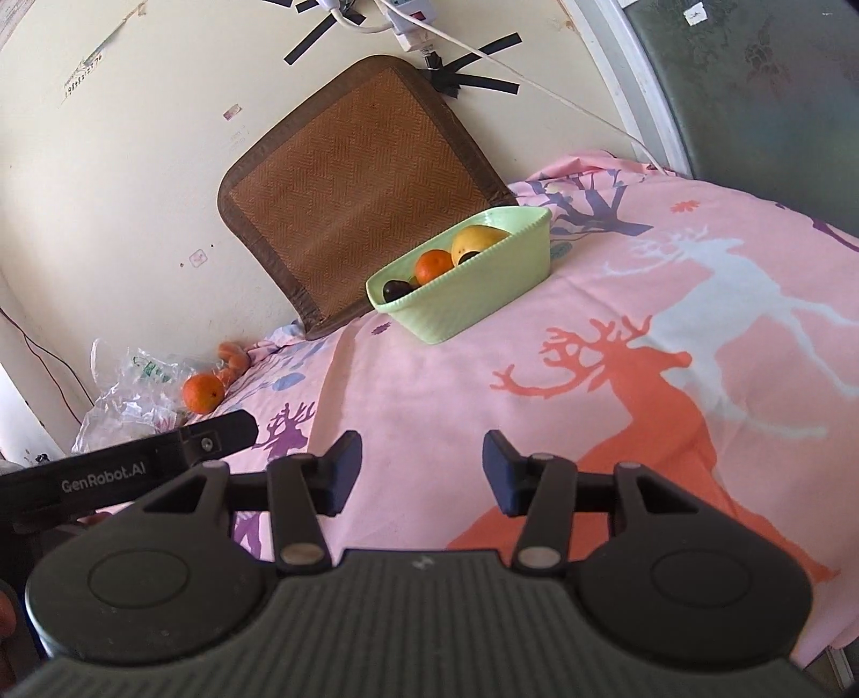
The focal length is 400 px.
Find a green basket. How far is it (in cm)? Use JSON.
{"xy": [466, 294], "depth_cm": 31.4}
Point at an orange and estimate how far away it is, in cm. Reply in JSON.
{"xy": [204, 391], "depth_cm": 52.9}
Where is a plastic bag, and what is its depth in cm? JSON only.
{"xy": [141, 403], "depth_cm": 58.1}
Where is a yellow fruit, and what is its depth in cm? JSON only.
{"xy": [475, 238], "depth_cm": 33.0}
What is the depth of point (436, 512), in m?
0.19
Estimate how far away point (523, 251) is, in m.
0.31
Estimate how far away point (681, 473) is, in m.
0.14
